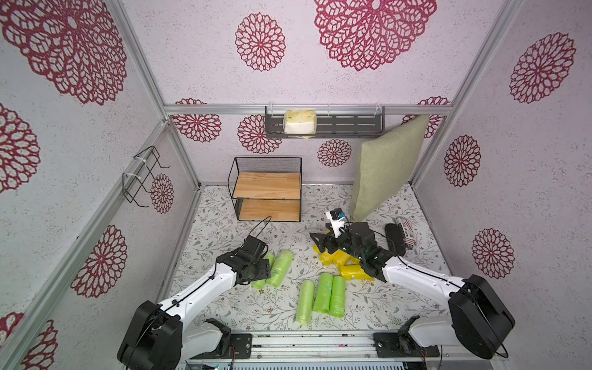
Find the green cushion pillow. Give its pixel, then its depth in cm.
(387, 159), 85.9 cm
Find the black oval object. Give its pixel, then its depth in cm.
(396, 230), 102.4 cm
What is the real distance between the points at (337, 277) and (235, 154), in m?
0.748
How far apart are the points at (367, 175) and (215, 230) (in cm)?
70.5
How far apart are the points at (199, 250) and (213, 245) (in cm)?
5.8
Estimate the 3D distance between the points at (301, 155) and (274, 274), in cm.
59.8
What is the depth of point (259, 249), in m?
0.699
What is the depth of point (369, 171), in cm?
87.8
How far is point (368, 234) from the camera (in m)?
0.631
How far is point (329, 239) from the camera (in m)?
0.728
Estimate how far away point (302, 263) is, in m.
0.949
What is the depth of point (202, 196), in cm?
119.8
